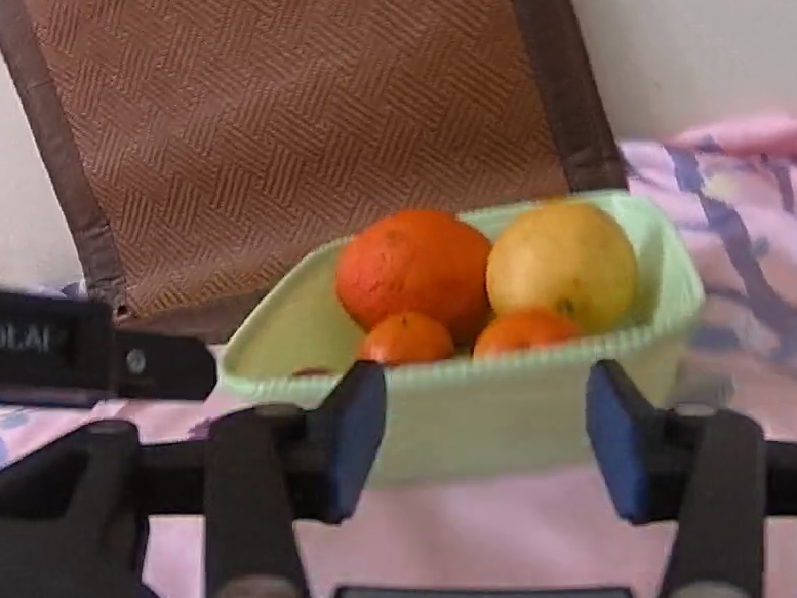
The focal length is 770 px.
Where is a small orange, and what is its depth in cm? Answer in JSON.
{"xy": [535, 327], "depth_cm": 25.5}
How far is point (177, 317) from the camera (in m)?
0.443
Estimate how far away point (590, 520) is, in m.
0.216
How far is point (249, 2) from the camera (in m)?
0.458
